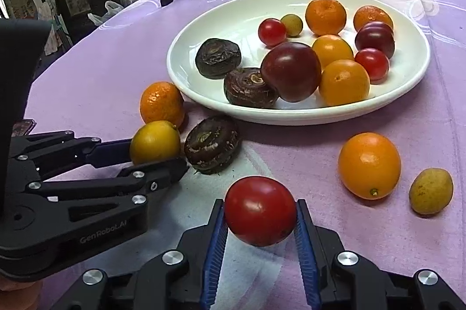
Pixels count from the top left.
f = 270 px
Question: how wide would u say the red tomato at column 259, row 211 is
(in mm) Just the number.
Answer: 30

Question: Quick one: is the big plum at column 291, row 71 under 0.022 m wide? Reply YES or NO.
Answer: NO

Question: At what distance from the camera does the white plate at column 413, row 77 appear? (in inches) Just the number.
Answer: 6.7

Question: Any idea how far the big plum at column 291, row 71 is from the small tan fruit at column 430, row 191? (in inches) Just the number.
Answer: 4.4

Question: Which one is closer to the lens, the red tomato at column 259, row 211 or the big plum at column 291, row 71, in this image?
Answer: red tomato

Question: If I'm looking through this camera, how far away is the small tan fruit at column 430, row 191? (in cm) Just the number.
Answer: 12.5

